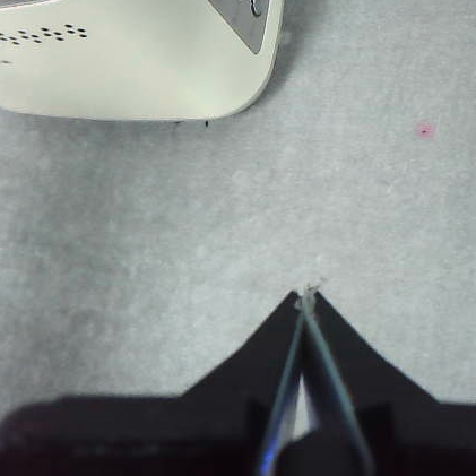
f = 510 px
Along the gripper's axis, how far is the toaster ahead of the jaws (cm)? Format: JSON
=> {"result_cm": 13.2}
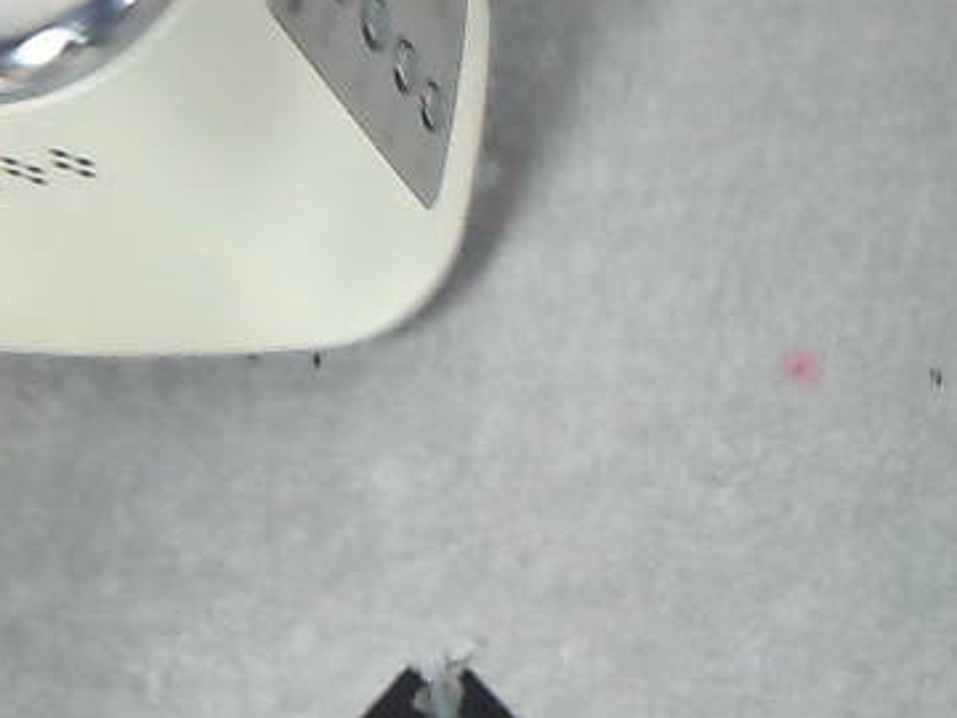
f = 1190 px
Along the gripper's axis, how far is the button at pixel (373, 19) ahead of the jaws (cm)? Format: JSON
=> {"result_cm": 21.1}
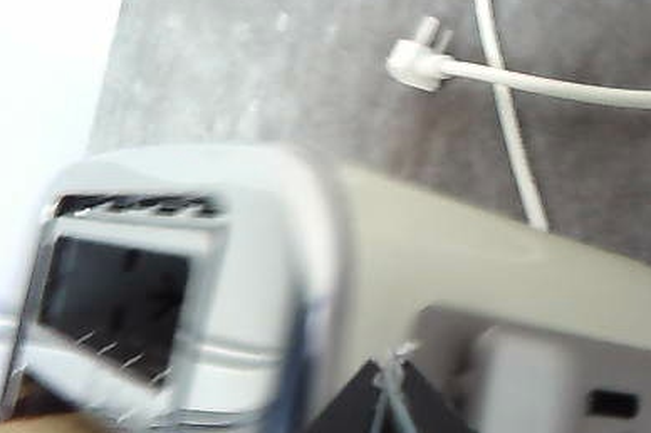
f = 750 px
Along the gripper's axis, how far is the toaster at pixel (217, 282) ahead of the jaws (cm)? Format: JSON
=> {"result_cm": 6.2}
